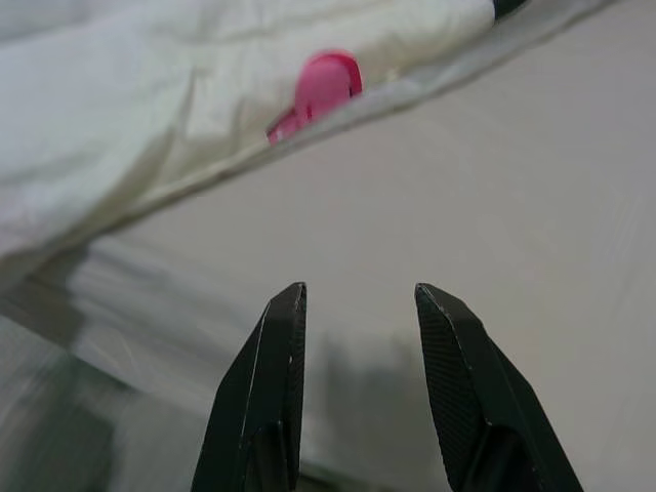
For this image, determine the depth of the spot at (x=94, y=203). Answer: 20.4 cm
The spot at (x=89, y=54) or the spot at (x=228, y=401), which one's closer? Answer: the spot at (x=228, y=401)
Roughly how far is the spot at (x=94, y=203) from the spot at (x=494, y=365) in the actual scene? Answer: 19.5 cm
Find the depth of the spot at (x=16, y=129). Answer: 20.3 cm
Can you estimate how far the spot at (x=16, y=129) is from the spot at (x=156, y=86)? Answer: 6.8 cm
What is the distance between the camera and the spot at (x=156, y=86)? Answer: 22.1 cm
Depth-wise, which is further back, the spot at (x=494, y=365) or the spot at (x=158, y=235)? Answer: the spot at (x=158, y=235)
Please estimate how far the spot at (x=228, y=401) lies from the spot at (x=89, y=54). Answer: 22.0 cm
